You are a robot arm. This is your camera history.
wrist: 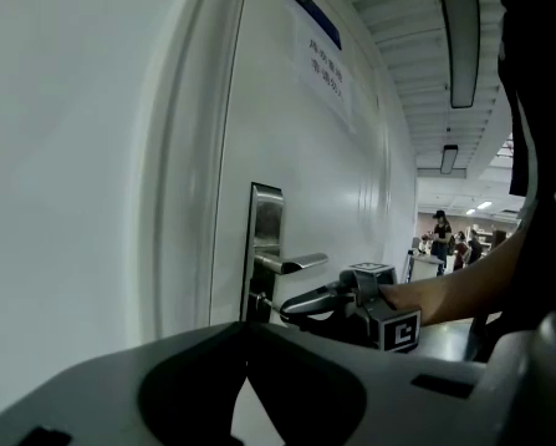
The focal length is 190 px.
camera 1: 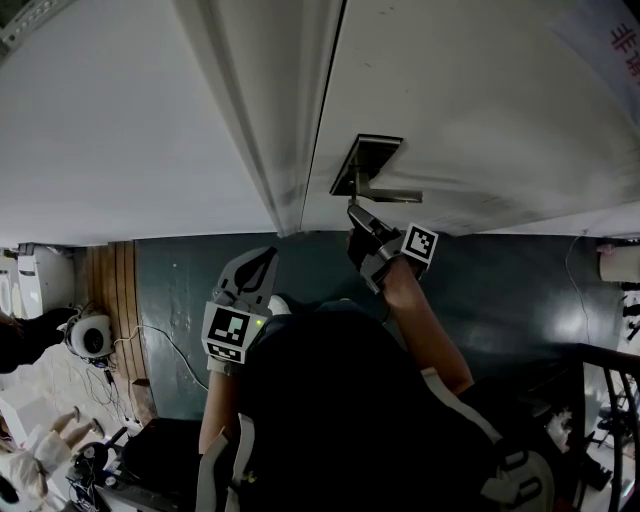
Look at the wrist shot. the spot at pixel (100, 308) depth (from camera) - 0.138 meters
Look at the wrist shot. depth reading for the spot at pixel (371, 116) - 0.812 meters
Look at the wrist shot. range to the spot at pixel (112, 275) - 0.150 meters
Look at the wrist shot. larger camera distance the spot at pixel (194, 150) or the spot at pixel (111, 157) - the spot at pixel (194, 150)
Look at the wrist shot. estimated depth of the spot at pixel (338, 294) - 0.271 meters
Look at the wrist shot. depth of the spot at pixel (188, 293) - 0.215 meters
